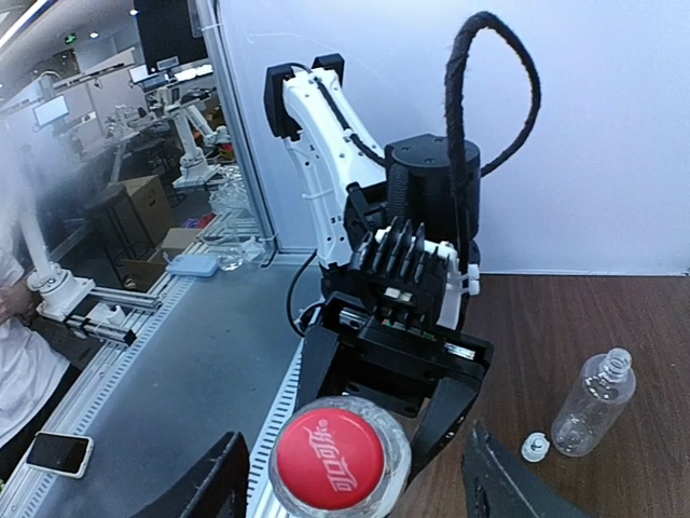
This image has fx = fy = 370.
Operator: What is the depth value of pixel (615, 240)?
Robot: 62.1 centimeters.
Operator: How much distance separates the camera from pixel (92, 171)?
Robot: 276.8 centimeters.
Operator: What depth would a depth sensor at the camera report for pixel (339, 317)?
Robot: 20.3 centimeters.
